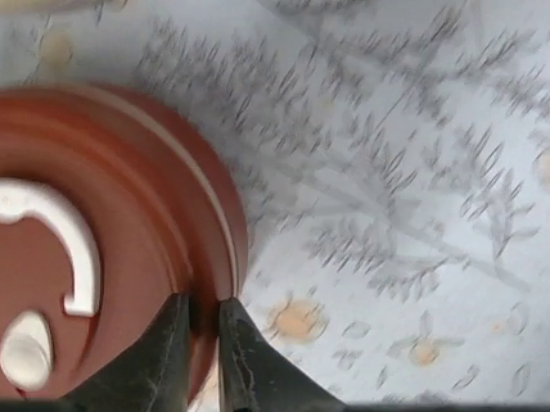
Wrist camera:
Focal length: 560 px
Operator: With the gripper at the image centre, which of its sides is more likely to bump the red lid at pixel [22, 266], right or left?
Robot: Left
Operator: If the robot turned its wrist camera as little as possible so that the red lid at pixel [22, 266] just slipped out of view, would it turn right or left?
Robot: Right
